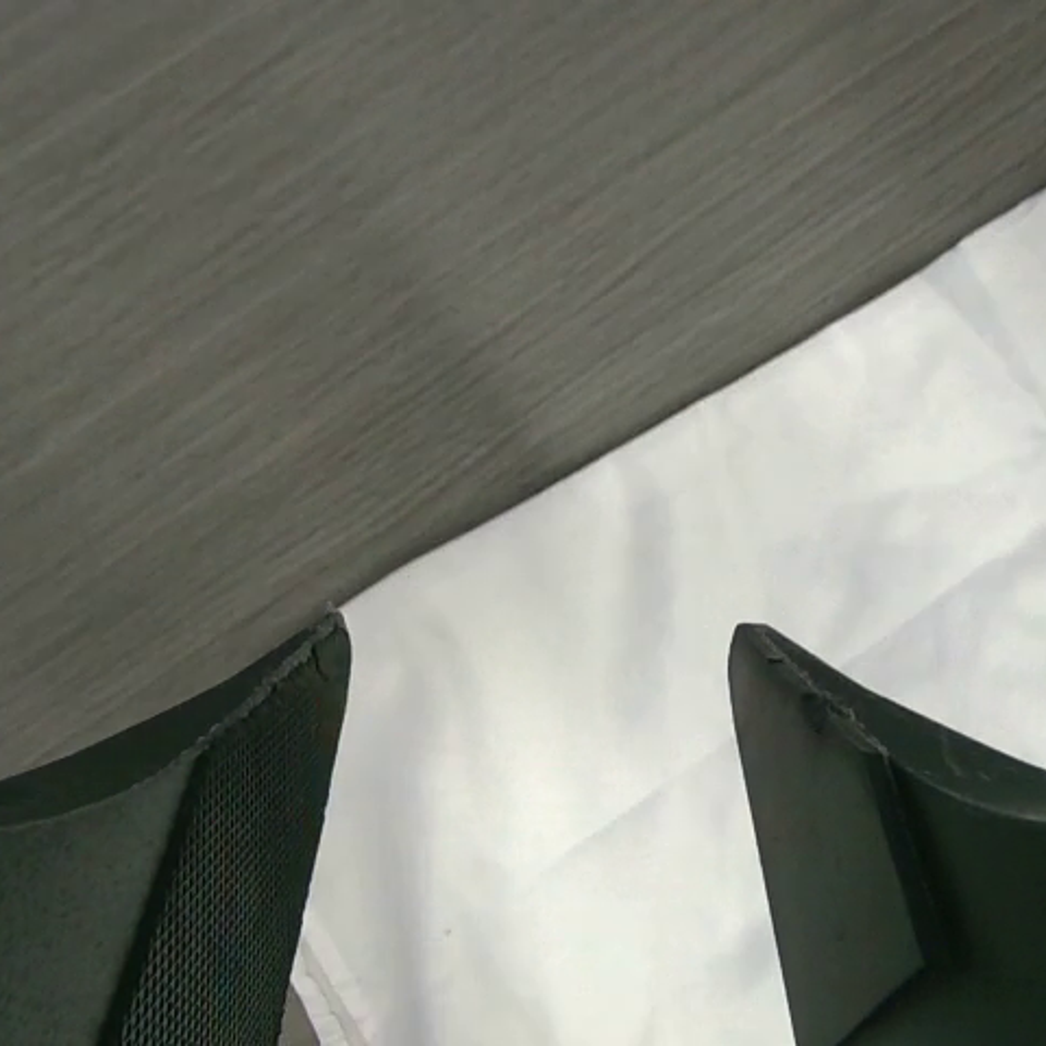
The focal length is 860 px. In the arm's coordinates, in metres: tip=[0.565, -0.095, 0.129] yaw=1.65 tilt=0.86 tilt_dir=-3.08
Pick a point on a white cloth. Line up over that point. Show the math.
White cloth: pixel (988, 495)
Spot straight below the gripper: (544, 581)
Error right in the picture ≈ 0.133 m
Error up in the picture ≈ 0.026 m
Picture right, in the arm's axes = (cos(yaw), sin(yaw)) = (cos(1.65), sin(1.65)) = (-0.079, 0.997)
Picture up, in the arm's axes = (-sin(yaw), cos(yaw)) = (-0.997, -0.079)
Move = error right × picture right + error up × picture up = 0.133 × (-0.079, 0.997) + 0.026 × (-0.997, -0.079) = (-0.036, 0.131) m
Target = tip + move = (0.565, -0.095) + (-0.036, 0.131) = (0.529, 0.036) m
Length of the move = √((-0.036)² + 0.131²) = 0.136 m
Already lined up (within 0.02 m)? 0.136 ≥ 0.02, so no
